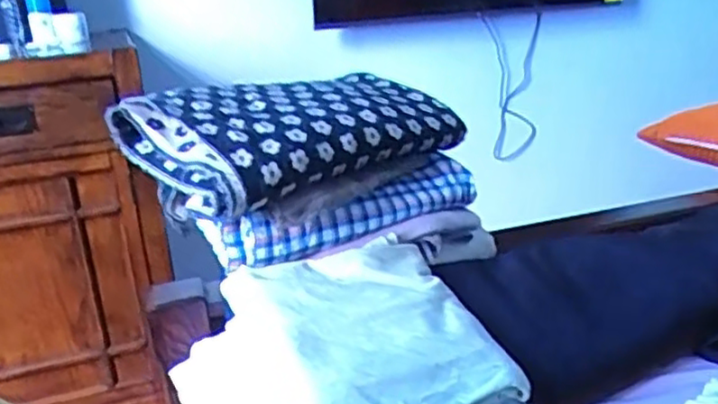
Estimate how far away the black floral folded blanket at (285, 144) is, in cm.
73.9
